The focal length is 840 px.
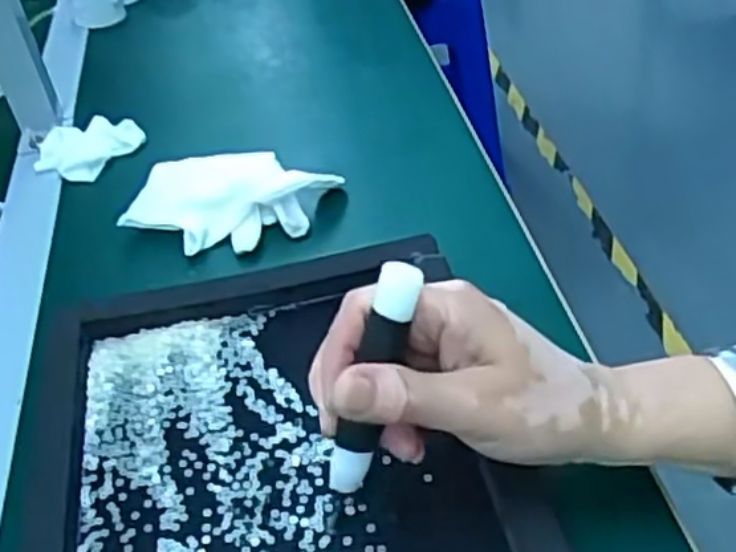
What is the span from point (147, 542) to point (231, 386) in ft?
0.300

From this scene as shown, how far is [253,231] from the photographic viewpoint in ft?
1.738

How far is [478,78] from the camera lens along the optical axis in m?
1.768

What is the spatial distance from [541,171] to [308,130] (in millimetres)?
1258

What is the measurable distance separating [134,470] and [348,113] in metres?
0.354

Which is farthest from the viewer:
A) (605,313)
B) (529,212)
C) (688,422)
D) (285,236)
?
(529,212)

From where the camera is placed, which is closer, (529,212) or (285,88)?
(285,88)

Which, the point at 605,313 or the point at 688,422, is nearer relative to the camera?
the point at 688,422

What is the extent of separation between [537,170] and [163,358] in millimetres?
1483

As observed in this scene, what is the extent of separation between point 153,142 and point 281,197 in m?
0.162

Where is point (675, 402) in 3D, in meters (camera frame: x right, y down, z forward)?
(0.122, 0.050, 0.332)

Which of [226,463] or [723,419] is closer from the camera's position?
[723,419]

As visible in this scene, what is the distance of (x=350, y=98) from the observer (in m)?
0.674

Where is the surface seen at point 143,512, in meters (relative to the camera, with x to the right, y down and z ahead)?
(-0.100, 0.106, 0.376)

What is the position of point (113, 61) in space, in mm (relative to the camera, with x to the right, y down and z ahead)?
(-230, -193, 758)

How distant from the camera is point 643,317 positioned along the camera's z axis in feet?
4.858

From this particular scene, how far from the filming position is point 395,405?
302 millimetres

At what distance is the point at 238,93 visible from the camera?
70.5cm

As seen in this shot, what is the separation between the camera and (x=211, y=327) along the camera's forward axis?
0.461 m

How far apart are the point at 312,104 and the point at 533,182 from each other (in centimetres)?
118.0

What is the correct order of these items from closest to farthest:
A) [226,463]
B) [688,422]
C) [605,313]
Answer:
[688,422] < [226,463] < [605,313]

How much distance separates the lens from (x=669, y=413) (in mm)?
331

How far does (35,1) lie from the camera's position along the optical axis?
95.4 centimetres
